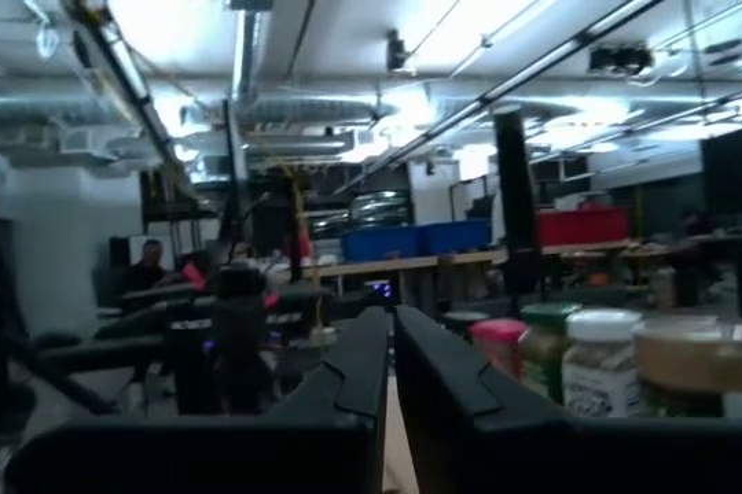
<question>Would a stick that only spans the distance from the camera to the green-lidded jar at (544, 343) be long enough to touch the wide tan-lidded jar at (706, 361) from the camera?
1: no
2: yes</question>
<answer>2</answer>
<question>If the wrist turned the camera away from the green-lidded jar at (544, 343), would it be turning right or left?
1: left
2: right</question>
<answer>1</answer>
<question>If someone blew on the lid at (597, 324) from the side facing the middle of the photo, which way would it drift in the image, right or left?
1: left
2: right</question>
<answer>2</answer>
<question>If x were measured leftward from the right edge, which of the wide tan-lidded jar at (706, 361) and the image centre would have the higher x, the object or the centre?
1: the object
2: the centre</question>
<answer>2</answer>
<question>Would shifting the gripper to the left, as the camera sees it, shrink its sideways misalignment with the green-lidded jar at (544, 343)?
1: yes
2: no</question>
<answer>2</answer>
